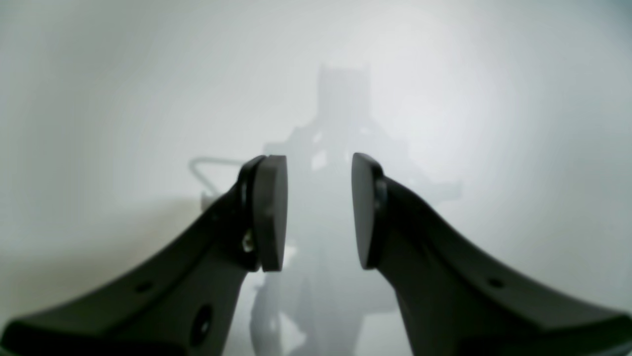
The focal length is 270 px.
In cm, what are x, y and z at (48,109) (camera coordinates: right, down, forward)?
(-17.0, -4.4, 16.9)

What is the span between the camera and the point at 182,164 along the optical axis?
182 millimetres

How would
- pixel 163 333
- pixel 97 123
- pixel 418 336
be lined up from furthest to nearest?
pixel 97 123
pixel 418 336
pixel 163 333

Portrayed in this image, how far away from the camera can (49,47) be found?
0.17 meters

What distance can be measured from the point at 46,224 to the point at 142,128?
0.08 m

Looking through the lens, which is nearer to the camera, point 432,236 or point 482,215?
point 432,236

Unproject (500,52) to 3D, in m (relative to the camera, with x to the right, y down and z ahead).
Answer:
(0.143, -0.098, 0.209)

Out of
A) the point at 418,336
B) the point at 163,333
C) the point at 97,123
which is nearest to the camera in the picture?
the point at 163,333

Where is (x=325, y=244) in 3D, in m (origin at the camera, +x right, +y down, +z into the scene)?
(0.006, 0.048, 0.196)

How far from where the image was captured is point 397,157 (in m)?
0.20

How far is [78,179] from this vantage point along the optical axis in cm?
17.2

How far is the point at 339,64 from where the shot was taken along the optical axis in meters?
0.20

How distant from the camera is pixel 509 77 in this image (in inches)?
8.29

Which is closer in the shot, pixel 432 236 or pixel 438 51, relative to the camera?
pixel 432 236

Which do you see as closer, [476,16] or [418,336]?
[418,336]

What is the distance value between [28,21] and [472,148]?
314 mm

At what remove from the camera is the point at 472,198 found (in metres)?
0.21

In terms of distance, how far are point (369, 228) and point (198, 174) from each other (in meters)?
0.14

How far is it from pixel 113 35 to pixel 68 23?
27 mm

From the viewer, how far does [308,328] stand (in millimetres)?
194

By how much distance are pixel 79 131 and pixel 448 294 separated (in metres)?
0.22

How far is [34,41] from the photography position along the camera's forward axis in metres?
0.17

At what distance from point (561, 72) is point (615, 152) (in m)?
0.09
